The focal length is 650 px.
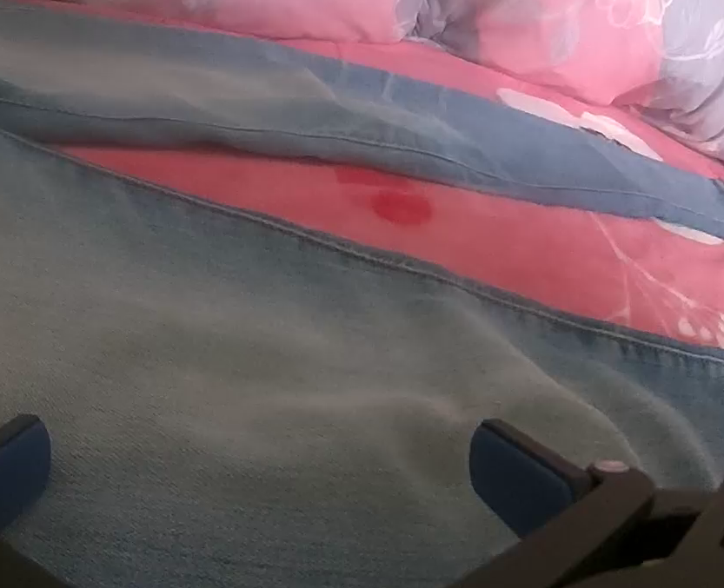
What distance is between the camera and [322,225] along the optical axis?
27.1cm

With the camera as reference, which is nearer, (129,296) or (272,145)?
(129,296)

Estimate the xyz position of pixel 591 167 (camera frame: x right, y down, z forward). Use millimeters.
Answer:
(181, -96, 477)

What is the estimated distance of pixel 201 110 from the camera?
32.1 cm

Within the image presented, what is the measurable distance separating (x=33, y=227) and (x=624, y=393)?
21.9 centimetres

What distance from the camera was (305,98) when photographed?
36.7 centimetres

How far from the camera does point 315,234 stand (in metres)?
0.244

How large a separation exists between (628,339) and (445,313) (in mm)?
98

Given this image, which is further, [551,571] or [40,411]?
[40,411]

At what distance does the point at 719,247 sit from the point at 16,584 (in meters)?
0.498

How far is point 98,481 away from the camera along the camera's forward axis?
0.135 m

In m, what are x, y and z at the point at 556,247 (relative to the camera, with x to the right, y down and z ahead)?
(0.106, -0.024, 0.340)

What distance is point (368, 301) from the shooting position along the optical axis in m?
0.225

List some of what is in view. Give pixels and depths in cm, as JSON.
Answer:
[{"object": "pink floral bedsheet", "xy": [559, 254], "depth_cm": 33.3}]

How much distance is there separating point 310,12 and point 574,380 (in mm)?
371

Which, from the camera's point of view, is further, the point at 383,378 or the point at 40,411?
the point at 383,378

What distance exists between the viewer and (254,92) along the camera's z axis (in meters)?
0.364

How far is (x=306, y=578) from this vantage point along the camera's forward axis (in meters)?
0.134
